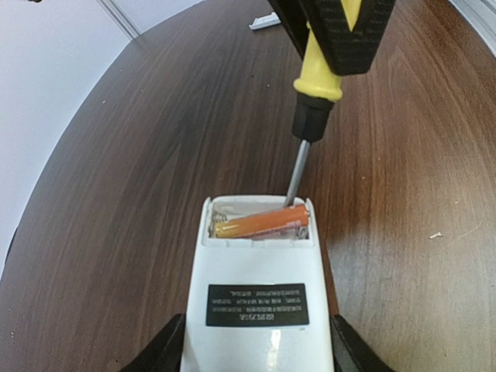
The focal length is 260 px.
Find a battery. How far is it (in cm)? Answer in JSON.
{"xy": [291, 217], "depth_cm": 11.7}
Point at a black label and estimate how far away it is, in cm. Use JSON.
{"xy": [277, 305], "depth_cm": 8.8}
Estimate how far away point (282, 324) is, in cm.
8.3
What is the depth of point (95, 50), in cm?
54.1
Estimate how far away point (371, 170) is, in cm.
13.3
